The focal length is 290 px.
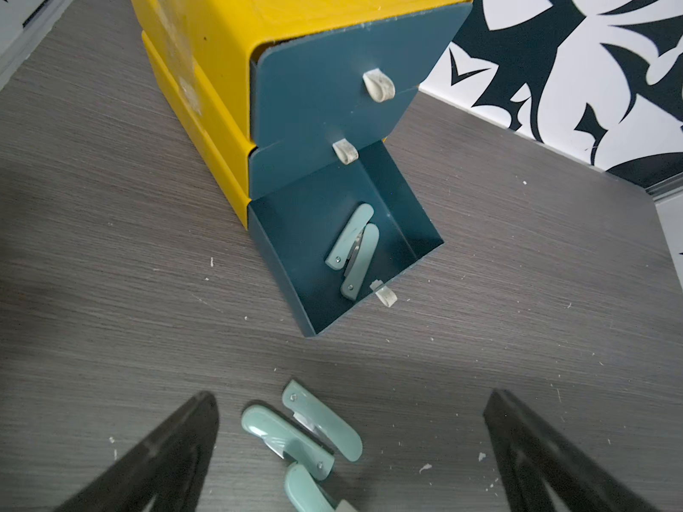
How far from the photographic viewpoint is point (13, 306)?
9.87 inches

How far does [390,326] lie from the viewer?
354 mm

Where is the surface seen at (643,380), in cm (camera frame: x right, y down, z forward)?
(49.2, 19.0, 46.2)

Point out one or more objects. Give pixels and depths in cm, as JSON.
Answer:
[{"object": "table knives", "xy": [320, 421], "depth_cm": 28.8}, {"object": "yellow cabinet", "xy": [205, 67], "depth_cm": 18.2}]

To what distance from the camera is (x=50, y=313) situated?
0.26 meters

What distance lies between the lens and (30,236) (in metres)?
0.27

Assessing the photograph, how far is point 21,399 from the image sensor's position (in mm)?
236

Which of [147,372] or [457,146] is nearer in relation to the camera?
[147,372]

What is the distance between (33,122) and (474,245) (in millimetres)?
557

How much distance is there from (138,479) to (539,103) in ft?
2.34

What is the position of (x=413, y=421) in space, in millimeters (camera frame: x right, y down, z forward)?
(82, 174, 327)

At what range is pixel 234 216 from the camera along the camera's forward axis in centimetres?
33.5

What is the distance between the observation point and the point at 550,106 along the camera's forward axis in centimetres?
53.9

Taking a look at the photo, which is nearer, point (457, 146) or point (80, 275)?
point (80, 275)

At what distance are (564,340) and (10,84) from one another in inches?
29.92

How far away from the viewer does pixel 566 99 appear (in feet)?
1.72

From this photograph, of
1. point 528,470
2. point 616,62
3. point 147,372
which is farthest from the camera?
point 616,62

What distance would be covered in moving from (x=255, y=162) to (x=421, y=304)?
268 millimetres
